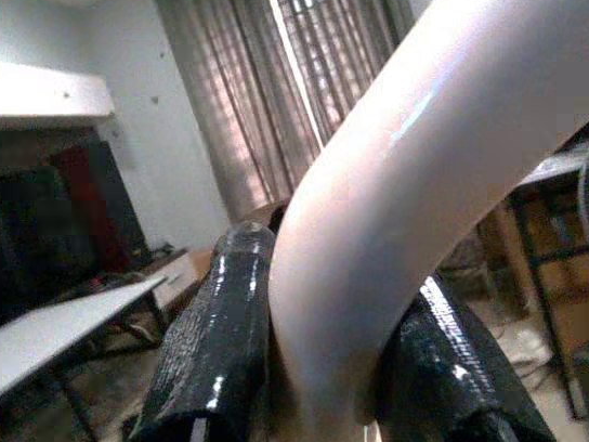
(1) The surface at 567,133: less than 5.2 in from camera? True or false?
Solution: True
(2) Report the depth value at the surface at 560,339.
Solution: It's 108.7 cm away.
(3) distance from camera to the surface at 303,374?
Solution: Somewhere near 6.4 cm.
